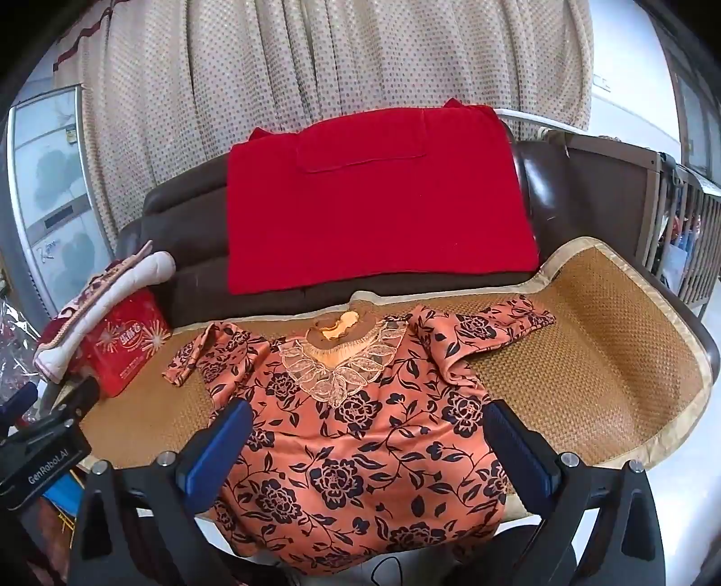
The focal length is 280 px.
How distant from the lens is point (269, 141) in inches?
24.87

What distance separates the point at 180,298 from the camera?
0.728m
